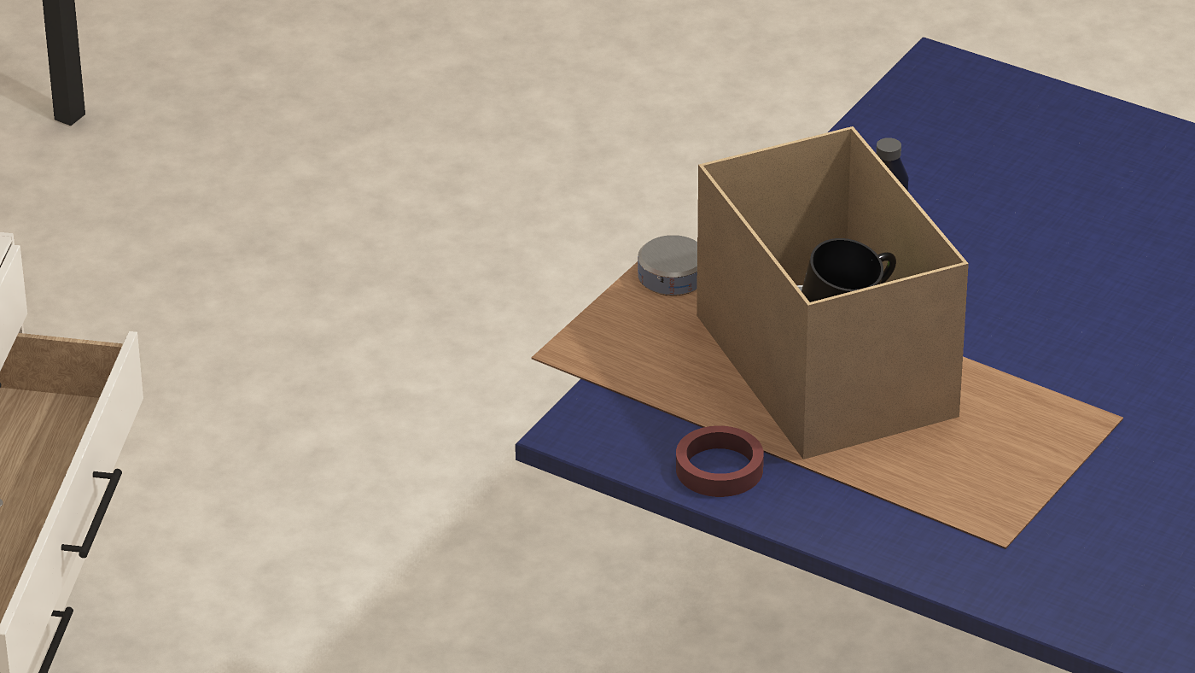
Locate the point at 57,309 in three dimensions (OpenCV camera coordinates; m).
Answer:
(-0.825, -0.041, 6.377)

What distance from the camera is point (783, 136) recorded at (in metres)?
6.74

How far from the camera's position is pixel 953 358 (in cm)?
478.6

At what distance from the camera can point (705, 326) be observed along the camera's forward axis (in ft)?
16.35

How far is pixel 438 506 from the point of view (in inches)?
236.03

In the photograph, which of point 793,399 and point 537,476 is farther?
point 537,476

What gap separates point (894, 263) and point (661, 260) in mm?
358

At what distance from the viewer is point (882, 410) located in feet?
15.71

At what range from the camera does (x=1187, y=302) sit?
5.02 meters

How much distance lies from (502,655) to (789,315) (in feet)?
3.85

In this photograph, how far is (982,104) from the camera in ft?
17.61

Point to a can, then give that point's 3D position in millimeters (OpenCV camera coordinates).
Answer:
[668, 265], at (86, -86, 5026)

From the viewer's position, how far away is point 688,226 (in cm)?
654.2

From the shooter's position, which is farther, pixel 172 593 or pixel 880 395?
pixel 172 593

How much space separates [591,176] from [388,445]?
74.7cm

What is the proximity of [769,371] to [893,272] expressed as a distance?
0.700ft

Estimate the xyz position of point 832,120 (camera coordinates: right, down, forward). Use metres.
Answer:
(0.382, -0.350, 6.776)

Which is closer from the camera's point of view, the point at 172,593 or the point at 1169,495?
the point at 1169,495
